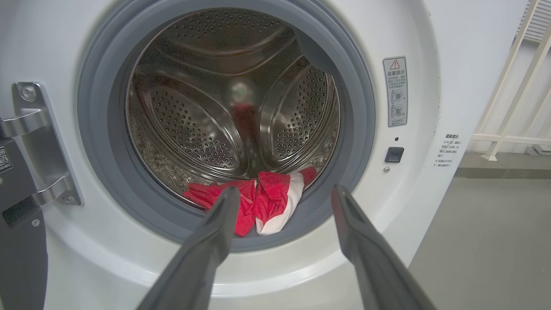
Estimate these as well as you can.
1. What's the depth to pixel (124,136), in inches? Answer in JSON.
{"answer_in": 12.4}
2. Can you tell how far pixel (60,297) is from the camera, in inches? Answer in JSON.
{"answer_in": 12.7}
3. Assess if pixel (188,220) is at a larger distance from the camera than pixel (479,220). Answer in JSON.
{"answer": false}
